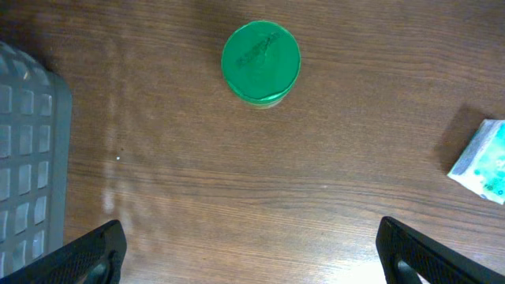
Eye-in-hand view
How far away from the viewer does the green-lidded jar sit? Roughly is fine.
211 millimeters
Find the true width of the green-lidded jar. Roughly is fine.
64 millimeters
